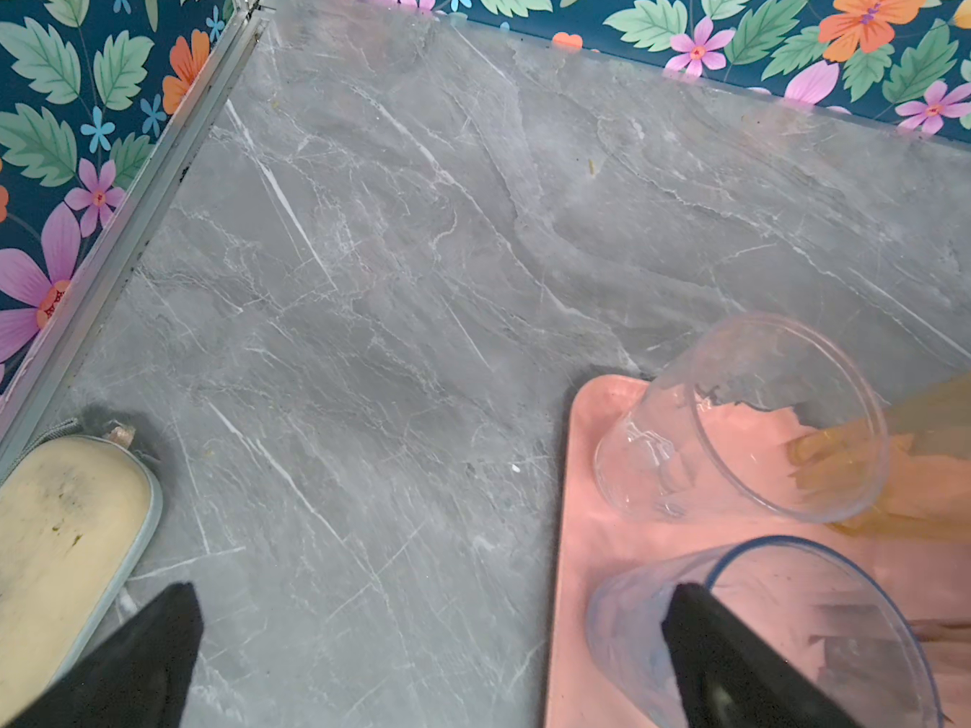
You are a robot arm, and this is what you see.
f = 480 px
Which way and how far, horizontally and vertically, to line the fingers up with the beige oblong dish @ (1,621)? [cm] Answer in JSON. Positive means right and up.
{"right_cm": -20.5, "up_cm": -12.6}

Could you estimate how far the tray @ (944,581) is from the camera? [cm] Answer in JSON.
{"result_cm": 31.5}

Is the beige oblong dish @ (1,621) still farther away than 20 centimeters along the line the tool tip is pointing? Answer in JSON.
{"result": false}

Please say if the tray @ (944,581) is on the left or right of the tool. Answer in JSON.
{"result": "right"}

